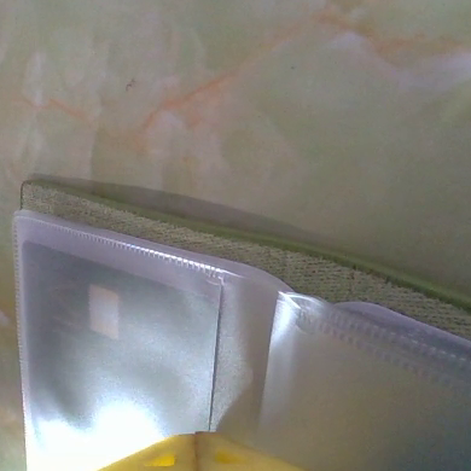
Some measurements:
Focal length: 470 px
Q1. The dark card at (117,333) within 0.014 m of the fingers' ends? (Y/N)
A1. N

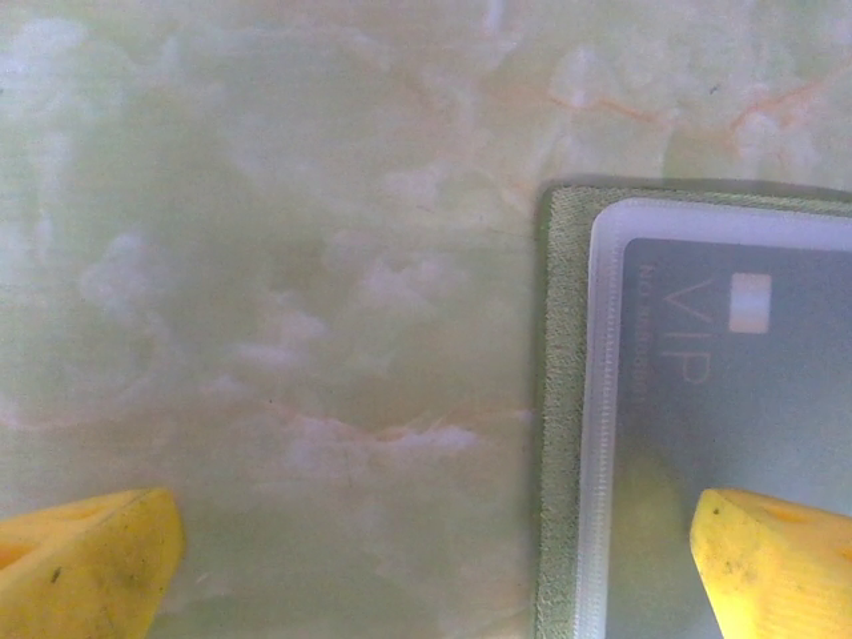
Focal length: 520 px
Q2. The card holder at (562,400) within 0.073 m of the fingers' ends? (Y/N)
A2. Y

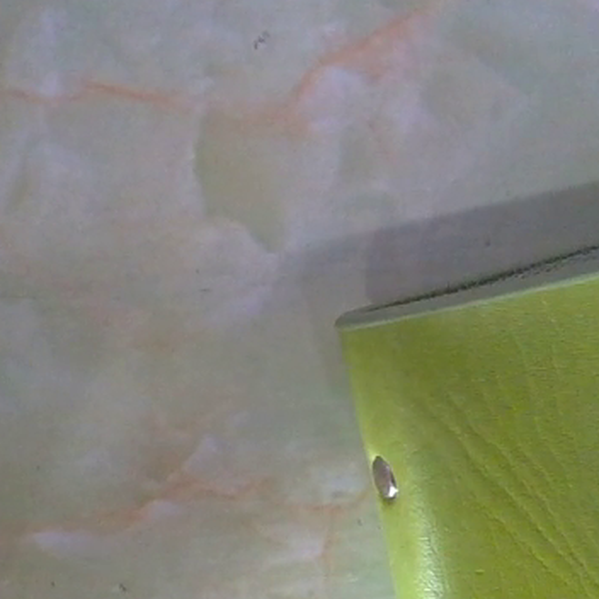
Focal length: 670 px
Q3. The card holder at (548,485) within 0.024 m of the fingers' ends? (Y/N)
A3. N

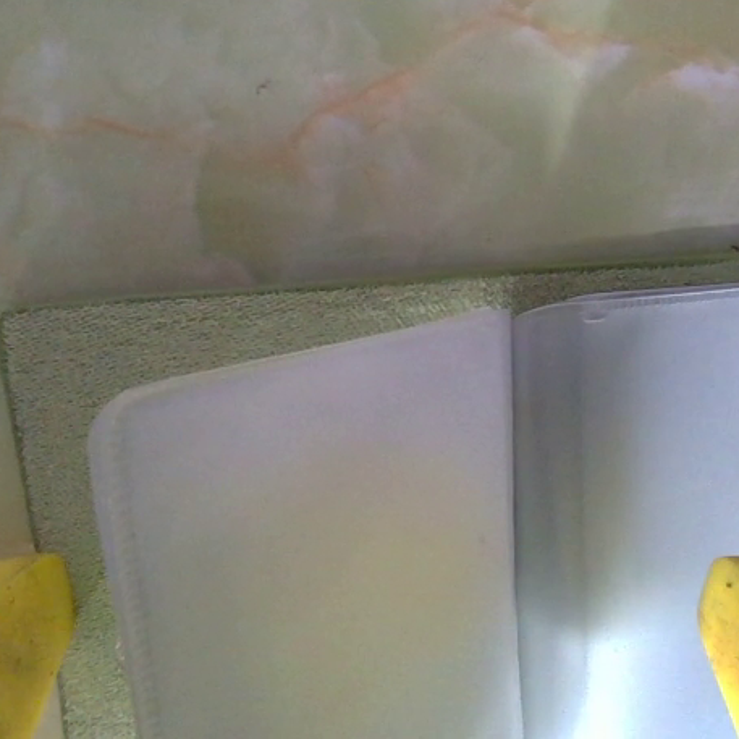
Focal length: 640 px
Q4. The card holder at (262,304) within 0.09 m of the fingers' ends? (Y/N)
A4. Y

